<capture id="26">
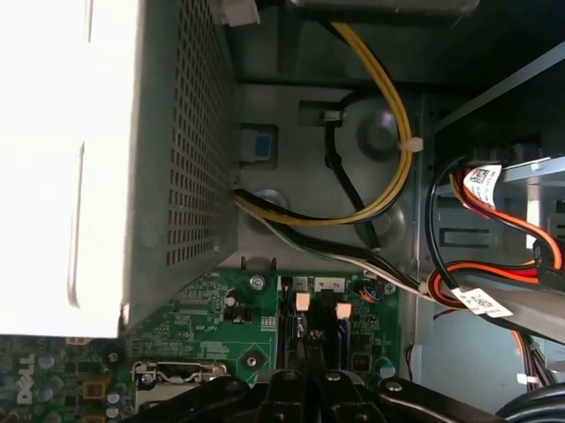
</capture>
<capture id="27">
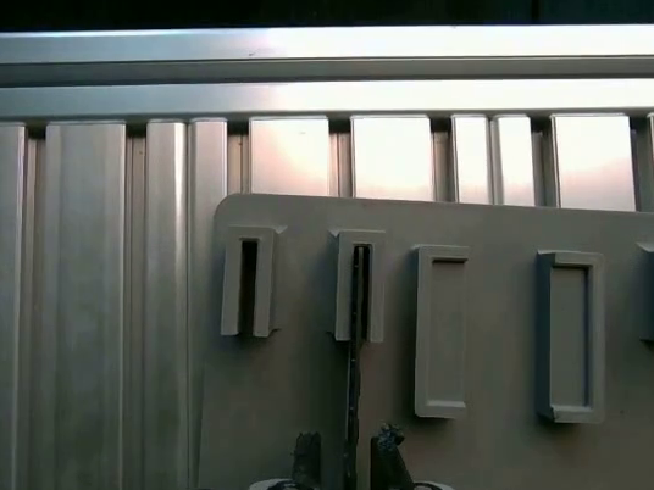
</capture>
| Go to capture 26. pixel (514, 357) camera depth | 212 millimeters |
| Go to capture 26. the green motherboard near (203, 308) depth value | 192 millimeters |
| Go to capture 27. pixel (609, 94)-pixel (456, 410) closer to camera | pixel (456, 410) |
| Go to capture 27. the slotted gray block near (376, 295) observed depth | 156 millimeters |
